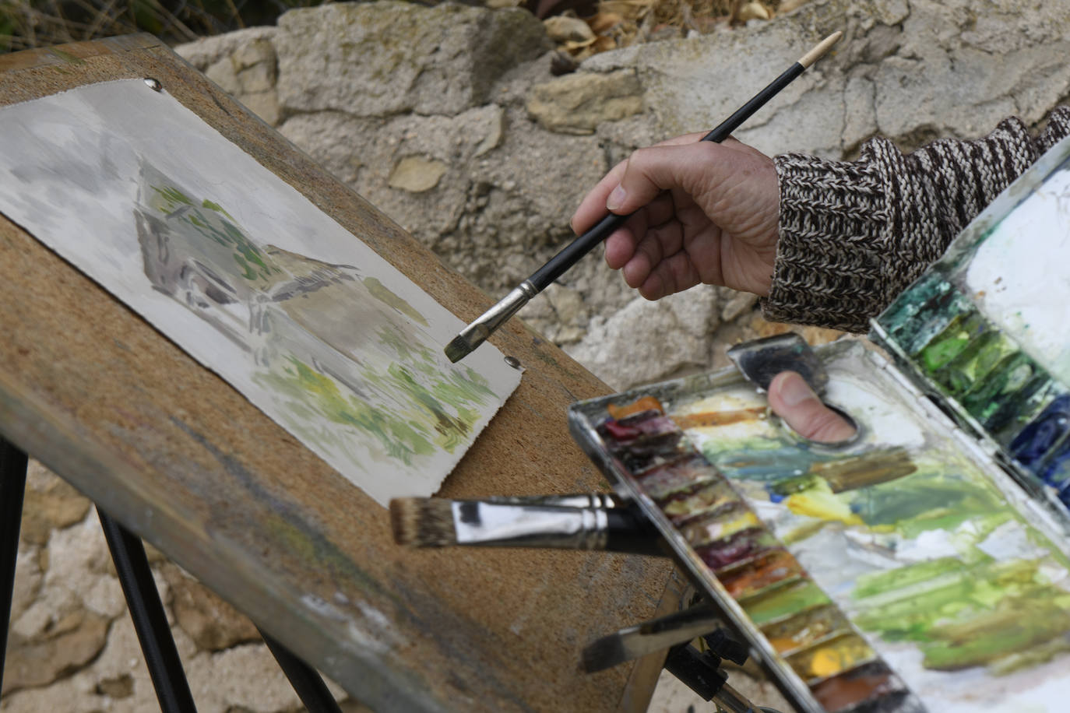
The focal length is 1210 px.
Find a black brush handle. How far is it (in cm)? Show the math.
Location: (617, 220)
Opposite edges: (532, 284), (801, 66)
Apparent size = √((801 - 532)² + (284 - 66)²) = 346 px
Actual size ≈ 14.4 cm
Depth = focal length × actual size / apparent size = 1210 × 14.4 / 346 = 50.4 cm
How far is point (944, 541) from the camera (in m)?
0.352
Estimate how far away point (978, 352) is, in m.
0.387
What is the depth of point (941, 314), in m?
0.393
